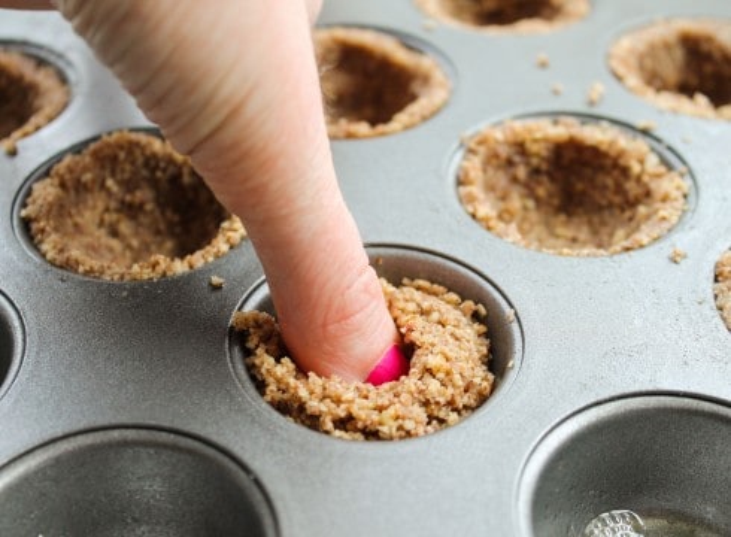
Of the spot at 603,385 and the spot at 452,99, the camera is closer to the spot at 603,385.
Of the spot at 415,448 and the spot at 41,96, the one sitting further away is the spot at 41,96.
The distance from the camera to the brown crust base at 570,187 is 287 mm.
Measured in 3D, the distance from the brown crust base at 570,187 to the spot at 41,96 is 113 mm.
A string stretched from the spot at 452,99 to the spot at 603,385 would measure 90 mm.
